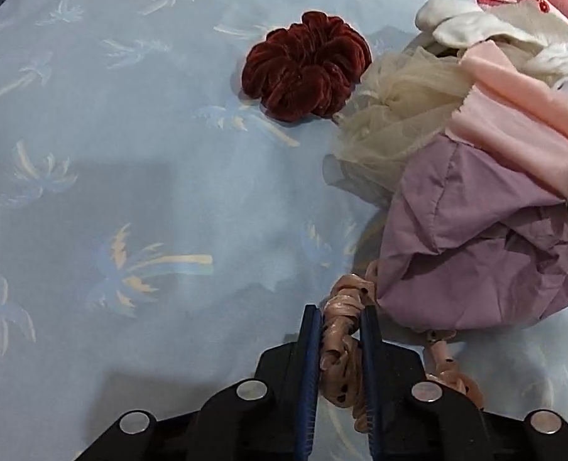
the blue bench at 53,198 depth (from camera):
7 in
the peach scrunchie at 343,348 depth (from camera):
4 in
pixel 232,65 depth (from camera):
9 in
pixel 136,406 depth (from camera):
5 in
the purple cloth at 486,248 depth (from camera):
5 in
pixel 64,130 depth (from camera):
7 in
